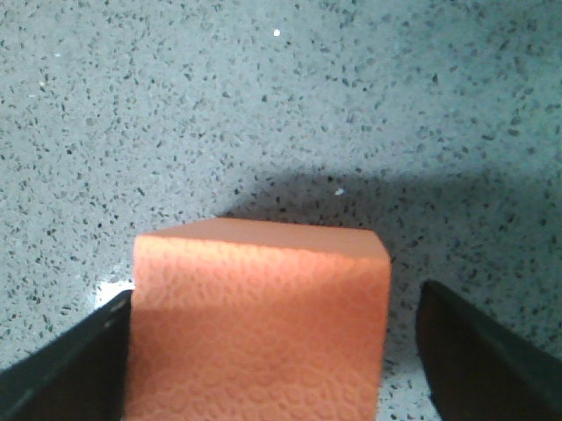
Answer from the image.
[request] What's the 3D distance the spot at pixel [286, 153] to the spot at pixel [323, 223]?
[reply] 2.9 cm.
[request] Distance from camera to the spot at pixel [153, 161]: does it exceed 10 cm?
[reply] Yes.
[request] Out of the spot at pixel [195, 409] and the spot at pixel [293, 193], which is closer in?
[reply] The spot at pixel [195, 409].
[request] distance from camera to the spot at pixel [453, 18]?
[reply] 15.1 cm.
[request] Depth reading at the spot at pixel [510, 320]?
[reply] 14.9 cm.
